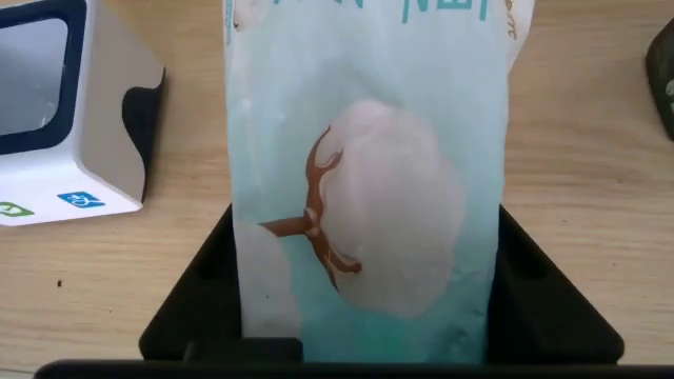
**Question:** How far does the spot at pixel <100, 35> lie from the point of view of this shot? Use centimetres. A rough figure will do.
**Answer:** 19 centimetres.

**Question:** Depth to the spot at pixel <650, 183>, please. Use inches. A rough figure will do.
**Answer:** 7 inches.

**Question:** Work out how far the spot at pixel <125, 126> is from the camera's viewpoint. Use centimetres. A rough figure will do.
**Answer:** 20 centimetres.

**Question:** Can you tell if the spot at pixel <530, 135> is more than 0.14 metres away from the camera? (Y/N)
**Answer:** Y.

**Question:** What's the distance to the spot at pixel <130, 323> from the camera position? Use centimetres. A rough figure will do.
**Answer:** 19 centimetres.

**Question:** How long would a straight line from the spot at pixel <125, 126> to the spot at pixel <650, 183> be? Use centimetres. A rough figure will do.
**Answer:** 29 centimetres.

